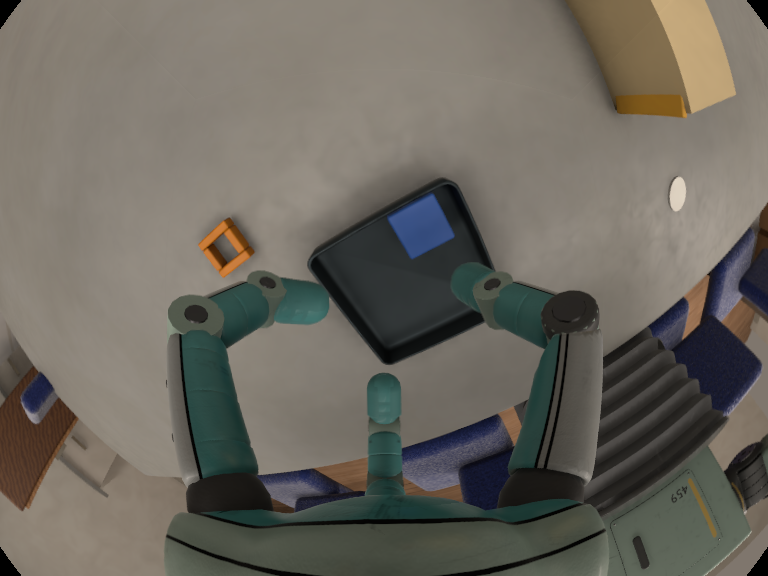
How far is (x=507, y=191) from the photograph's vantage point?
225 millimetres

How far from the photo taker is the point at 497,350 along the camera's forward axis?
314 millimetres

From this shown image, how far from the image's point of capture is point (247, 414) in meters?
0.378

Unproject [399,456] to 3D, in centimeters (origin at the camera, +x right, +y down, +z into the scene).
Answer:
(0.8, 8.5, 12.4)

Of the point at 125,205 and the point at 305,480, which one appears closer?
the point at 125,205

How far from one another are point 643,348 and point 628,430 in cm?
14.9

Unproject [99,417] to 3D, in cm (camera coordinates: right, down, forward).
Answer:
(-90.9, 41.4, 48.4)

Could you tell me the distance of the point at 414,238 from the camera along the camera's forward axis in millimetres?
212

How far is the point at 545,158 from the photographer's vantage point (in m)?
0.208

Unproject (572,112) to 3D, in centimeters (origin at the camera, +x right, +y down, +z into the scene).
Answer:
(17.8, -16.5, 18.4)

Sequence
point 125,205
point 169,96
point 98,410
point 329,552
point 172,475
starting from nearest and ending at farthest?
1. point 329,552
2. point 169,96
3. point 125,205
4. point 98,410
5. point 172,475

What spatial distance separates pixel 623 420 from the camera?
0.258 meters

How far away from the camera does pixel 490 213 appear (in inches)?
9.27

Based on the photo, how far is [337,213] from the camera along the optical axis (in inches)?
9.27

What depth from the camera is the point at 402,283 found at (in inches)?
10.41

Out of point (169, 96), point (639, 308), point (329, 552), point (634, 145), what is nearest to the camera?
point (329, 552)

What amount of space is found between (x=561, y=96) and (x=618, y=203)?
0.136m

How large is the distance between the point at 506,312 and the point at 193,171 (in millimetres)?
281

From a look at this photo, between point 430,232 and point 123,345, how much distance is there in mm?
507

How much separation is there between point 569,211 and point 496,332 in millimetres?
157

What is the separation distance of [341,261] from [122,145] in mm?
293

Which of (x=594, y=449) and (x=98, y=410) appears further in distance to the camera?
(x=98, y=410)

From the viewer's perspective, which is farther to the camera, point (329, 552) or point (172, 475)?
point (172, 475)
